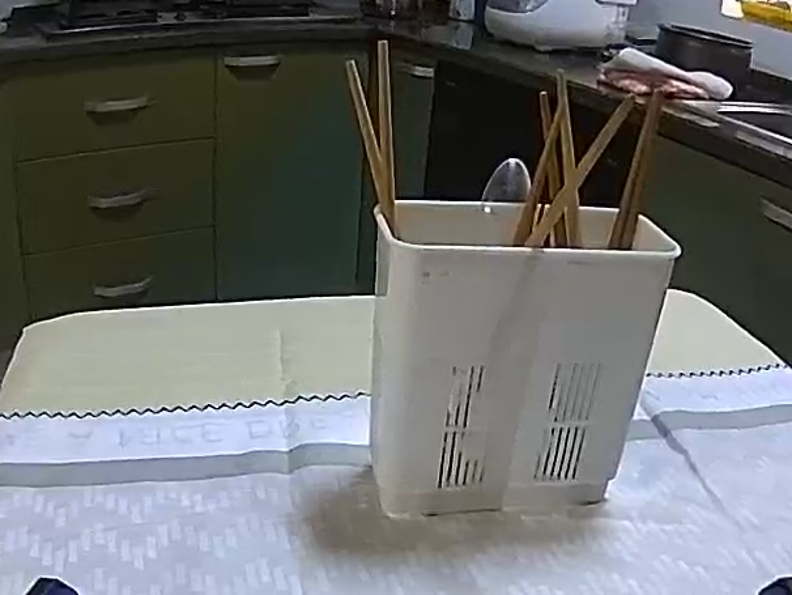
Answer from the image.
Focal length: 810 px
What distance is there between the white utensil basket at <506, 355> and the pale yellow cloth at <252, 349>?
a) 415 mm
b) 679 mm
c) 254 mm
c
